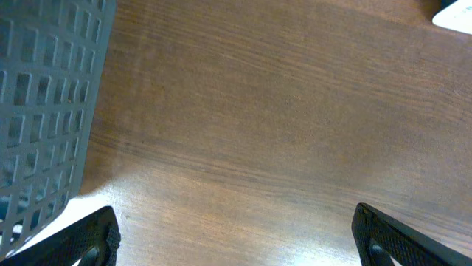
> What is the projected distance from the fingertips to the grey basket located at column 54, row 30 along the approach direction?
16.9 cm
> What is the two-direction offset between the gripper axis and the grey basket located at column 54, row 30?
Left by 17.0 cm / up by 6.1 cm
